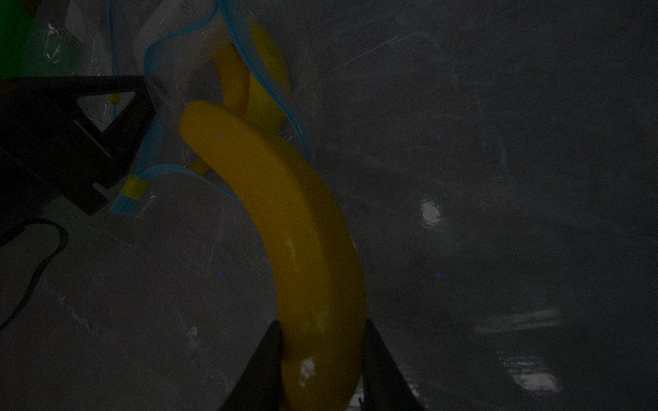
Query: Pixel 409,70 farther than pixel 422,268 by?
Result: 31 millimetres
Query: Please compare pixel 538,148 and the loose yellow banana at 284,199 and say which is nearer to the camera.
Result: the loose yellow banana at 284,199
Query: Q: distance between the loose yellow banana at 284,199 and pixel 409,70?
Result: 158 millimetres
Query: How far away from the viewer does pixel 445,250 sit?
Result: 148 millimetres
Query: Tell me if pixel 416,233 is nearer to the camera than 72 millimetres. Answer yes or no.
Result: no
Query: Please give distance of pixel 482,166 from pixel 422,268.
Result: 73 millimetres
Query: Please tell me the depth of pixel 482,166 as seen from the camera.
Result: 149 millimetres
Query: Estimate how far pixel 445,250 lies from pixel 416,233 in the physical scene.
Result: 20 millimetres
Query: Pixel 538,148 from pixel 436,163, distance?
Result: 56 millimetres
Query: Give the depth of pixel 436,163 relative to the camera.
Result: 161 millimetres
